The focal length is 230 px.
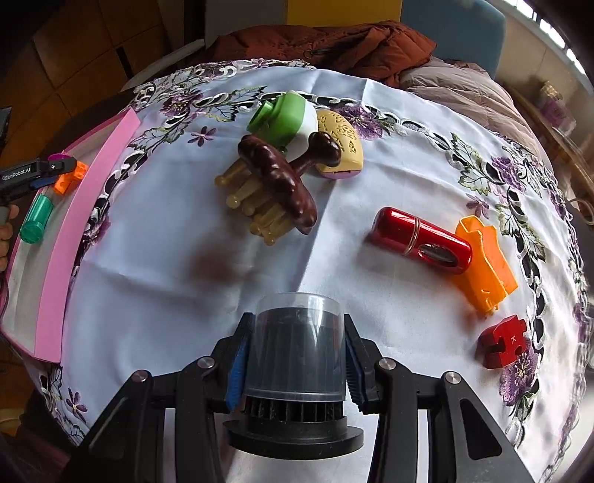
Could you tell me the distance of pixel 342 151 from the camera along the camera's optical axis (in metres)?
0.14

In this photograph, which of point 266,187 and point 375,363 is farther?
point 266,187

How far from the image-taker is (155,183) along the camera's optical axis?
16.1 centimetres

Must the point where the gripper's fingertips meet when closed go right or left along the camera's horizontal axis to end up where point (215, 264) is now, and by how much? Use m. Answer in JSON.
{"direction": "left", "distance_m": 0.050}

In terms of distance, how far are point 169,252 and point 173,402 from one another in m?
0.10

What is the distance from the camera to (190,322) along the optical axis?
119 mm

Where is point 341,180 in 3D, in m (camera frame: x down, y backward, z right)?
(-0.058, -0.159, 0.034)

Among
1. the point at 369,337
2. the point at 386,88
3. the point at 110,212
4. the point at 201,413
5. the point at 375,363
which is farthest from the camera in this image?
the point at 386,88

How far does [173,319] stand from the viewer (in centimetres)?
11.9

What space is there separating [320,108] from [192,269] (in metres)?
0.20

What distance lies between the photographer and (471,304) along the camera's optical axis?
0.403 feet

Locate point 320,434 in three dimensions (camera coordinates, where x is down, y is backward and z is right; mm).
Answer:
(59, -60, 8)

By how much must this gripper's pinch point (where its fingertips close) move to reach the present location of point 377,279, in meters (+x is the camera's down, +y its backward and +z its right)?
(-0.025, -0.002, 0.048)

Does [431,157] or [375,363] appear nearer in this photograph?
[375,363]

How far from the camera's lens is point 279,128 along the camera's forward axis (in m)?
0.12

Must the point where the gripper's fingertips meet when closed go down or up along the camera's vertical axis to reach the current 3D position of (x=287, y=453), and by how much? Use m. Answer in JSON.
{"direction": "down", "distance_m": 0.022}

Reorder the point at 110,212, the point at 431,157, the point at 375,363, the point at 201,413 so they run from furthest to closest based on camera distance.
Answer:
1. the point at 431,157
2. the point at 110,212
3. the point at 375,363
4. the point at 201,413

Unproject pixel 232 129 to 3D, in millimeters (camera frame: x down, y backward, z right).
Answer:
(-123, -184, -60)

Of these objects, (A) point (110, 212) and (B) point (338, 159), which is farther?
(A) point (110, 212)

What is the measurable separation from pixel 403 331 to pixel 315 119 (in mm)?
147

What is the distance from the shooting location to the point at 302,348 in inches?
3.12

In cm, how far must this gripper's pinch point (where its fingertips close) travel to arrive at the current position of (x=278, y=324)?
4.6

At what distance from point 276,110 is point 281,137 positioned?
0.02 m

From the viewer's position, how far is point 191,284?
12.8 cm

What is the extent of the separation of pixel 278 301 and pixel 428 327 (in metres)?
0.10

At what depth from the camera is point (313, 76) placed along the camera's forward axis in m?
0.23

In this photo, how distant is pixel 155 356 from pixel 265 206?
10.9 centimetres
